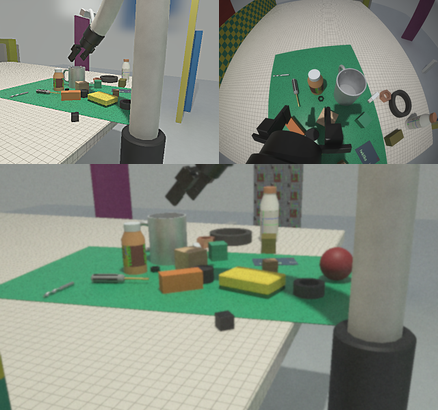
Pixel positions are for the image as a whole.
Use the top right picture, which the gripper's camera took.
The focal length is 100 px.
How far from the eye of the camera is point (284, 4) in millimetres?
817

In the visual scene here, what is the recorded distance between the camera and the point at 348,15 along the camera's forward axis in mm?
610

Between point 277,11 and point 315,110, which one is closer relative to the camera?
point 315,110

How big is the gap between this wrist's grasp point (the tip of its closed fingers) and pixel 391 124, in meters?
0.289

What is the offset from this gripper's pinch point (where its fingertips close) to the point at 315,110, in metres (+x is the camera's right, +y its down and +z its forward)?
(-0.006, 0.039, 0.137)

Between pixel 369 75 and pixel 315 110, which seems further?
pixel 369 75

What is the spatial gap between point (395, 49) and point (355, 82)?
39.6cm

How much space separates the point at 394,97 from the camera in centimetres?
28.0

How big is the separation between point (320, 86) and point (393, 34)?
7.397 ft

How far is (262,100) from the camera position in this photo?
0.290 metres

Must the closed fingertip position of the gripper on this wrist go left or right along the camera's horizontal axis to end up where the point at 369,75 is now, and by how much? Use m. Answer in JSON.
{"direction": "right", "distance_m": 0.191}

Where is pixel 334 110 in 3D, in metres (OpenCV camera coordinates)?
(0.018, 0.087, 0.284)

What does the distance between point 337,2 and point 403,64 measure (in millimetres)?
950

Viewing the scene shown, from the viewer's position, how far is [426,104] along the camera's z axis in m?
0.283

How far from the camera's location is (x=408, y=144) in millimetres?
215

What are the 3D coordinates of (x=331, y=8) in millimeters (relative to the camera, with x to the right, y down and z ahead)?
(29, -651, 679)

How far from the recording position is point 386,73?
0.357m

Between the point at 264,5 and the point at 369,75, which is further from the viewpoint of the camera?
the point at 264,5

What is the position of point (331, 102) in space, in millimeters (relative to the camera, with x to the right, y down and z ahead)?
(8, 64, 295)

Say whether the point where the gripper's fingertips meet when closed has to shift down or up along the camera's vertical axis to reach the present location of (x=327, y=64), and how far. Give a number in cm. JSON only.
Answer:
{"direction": "up", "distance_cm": 11.4}

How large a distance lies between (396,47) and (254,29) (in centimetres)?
104.2

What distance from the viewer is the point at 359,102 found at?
296 mm

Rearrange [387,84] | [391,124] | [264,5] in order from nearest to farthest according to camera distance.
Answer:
[391,124], [387,84], [264,5]

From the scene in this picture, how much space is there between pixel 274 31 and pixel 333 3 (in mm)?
689

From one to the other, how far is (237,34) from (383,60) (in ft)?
3.075

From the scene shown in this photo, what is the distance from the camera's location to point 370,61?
381 millimetres

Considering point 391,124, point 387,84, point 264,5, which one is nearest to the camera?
point 391,124
